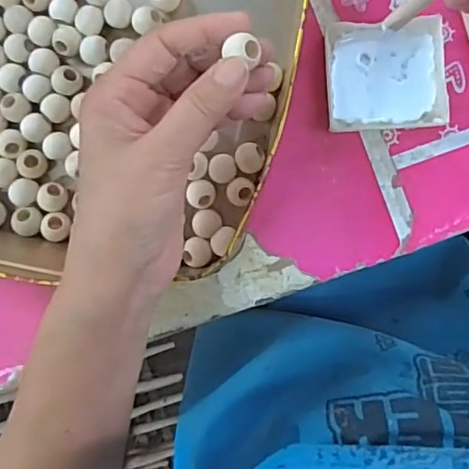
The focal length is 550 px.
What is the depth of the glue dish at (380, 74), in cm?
36.7
